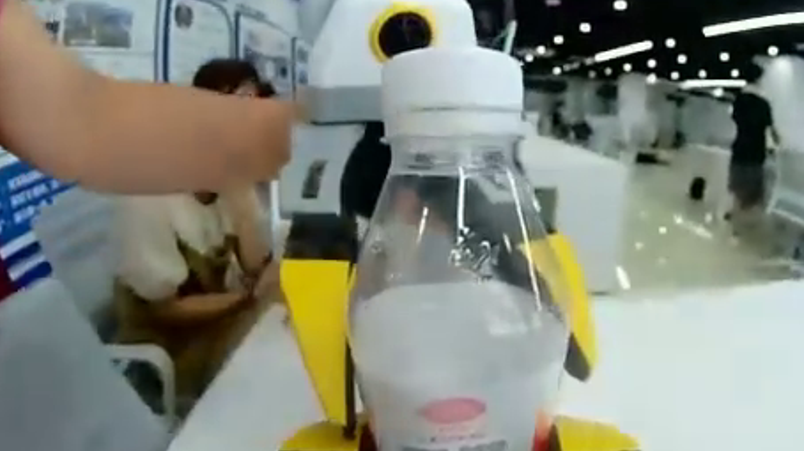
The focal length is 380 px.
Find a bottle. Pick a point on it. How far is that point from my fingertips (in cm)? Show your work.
Where the fingertips would meet: at (488, 410), depth ≈ 12.8 cm
Bottle: at (459, 294), depth ≈ 7.1 cm
Ahead = object depth − fingertip depth = 7.1 − 12.8 = -5.7 cm
Right of the fingertips ≈ -1.1 cm
Down from the fingertips ≈ -4.8 cm
Straight-line distance = √(ahead² + right² + down²) = √((-5.7)² + (-1.1)² + (-4.8)²) = 7.5 cm
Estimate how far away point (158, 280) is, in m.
0.56
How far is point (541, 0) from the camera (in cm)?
409.7
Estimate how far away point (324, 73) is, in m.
0.13
